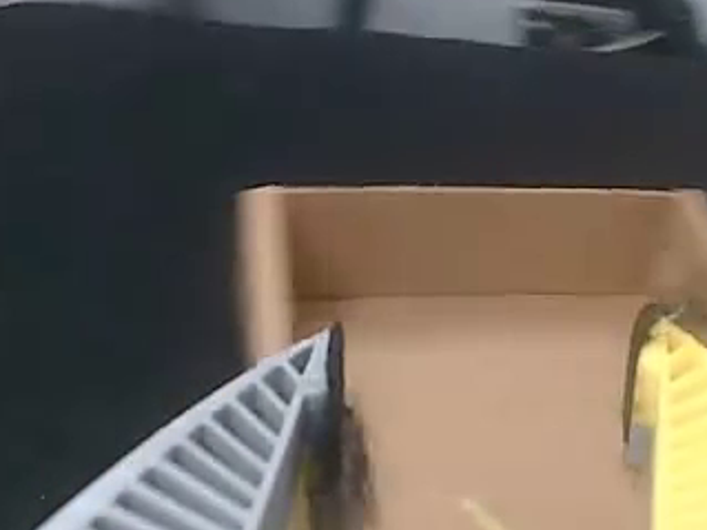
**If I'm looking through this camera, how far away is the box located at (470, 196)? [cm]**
34.7cm

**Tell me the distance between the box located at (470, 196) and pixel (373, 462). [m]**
0.095m

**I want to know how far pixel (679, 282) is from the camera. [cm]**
36.2cm

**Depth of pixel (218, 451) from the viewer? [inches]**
4.2in

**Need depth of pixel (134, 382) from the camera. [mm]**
327mm

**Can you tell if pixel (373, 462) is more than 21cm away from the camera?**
Yes

